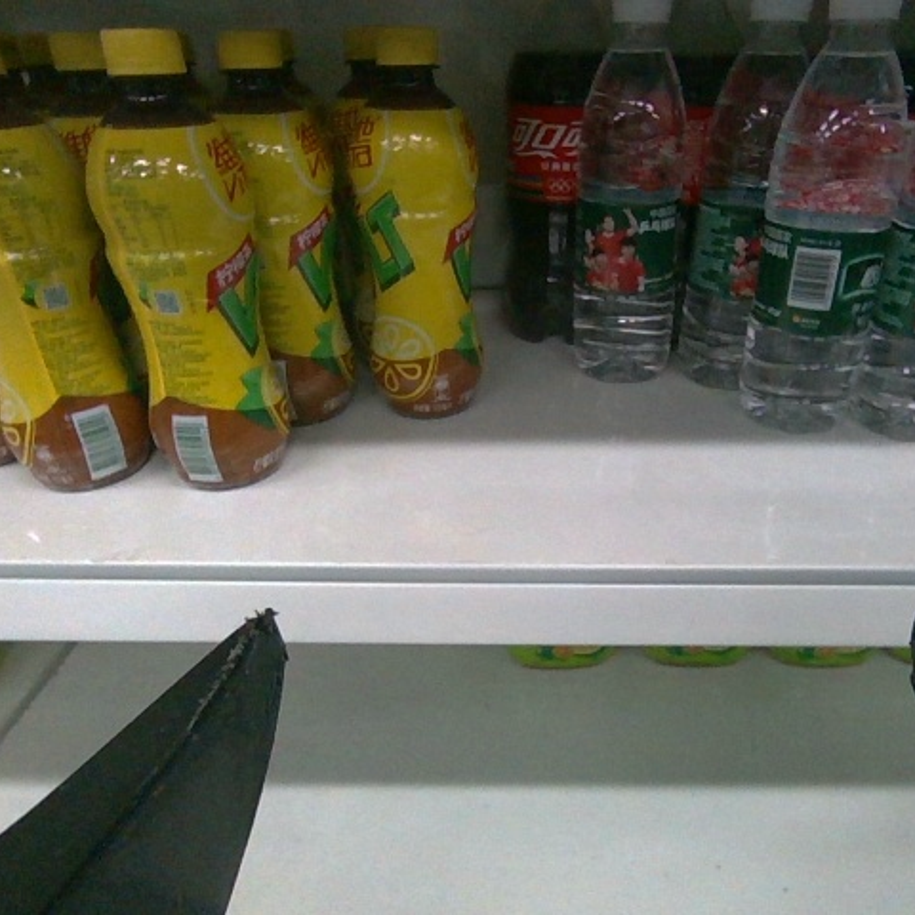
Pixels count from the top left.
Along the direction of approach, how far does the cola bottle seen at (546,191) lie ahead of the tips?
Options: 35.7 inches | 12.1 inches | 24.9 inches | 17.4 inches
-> 17.4 inches
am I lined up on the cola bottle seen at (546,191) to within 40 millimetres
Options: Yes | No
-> Yes
